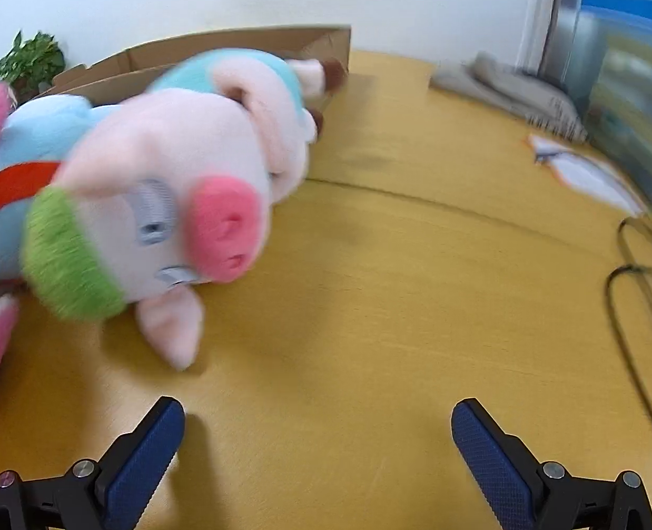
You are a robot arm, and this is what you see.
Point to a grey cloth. (506, 89)
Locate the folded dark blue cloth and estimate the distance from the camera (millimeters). Can't see any folded dark blue cloth
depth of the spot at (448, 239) Around 186 millimeters
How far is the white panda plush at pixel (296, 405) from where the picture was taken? Not in frame
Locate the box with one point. (228, 42)
